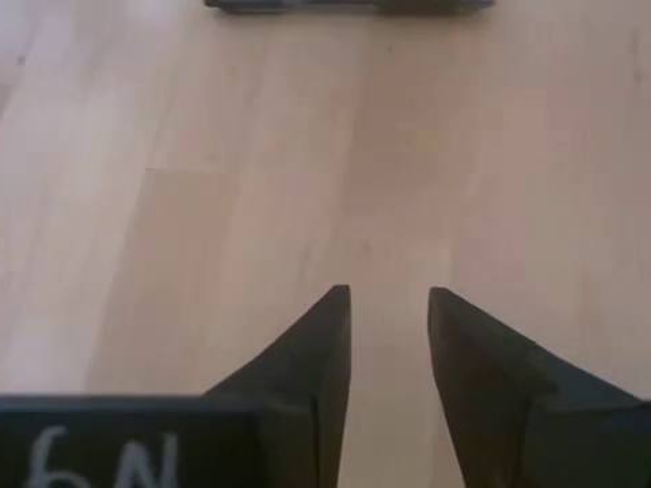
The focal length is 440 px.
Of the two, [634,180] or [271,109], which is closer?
[634,180]

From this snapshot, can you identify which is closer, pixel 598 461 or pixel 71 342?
pixel 598 461

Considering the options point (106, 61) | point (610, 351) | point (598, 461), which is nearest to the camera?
point (598, 461)

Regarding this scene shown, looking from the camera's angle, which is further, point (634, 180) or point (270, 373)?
point (634, 180)

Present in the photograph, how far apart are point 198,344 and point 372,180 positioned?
0.097 metres

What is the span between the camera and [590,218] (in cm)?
15.9

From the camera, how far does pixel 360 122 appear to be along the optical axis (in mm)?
191

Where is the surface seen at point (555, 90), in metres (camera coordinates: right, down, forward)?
(0.095, -0.064, 0.176)

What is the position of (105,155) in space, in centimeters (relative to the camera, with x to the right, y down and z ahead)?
(-10.5, -4.3, 21.6)

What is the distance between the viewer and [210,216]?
0.194m

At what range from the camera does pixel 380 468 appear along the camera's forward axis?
151 millimetres

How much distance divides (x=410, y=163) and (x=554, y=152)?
2.24 inches

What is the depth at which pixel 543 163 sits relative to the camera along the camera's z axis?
0.553 ft

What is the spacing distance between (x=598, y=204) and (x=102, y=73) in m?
0.241

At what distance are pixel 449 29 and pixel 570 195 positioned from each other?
3.66 inches

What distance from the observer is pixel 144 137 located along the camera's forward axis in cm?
21.4

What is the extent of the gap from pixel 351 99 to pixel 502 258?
9.5 centimetres

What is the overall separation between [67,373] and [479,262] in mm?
173

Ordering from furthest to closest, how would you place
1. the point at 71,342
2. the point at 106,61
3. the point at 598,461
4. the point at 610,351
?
the point at 106,61 → the point at 71,342 → the point at 610,351 → the point at 598,461

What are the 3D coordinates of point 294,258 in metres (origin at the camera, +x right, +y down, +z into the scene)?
(-0.012, 0.006, 0.180)

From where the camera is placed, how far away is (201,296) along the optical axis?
18.4 cm

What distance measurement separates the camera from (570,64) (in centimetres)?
17.8

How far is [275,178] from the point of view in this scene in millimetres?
192
